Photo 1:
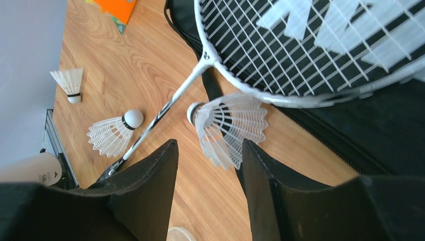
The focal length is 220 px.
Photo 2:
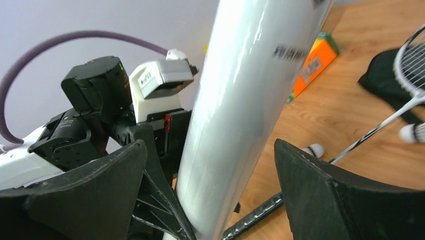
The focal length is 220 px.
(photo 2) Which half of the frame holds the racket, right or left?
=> right
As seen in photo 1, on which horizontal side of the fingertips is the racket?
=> right
